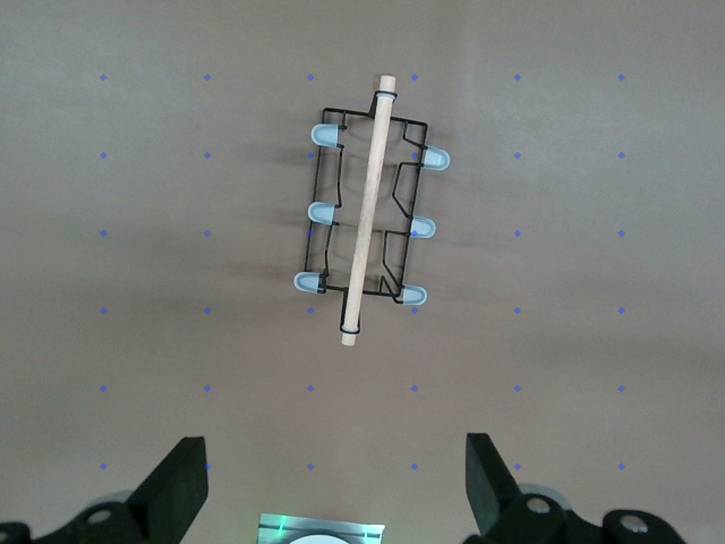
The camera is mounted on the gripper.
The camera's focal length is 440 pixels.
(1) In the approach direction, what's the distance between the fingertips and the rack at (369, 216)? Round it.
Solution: Looks like 30 centimetres.
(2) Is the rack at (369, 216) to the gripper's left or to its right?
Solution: That's right.
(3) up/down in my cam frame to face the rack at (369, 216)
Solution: Up, as the camera sees it.
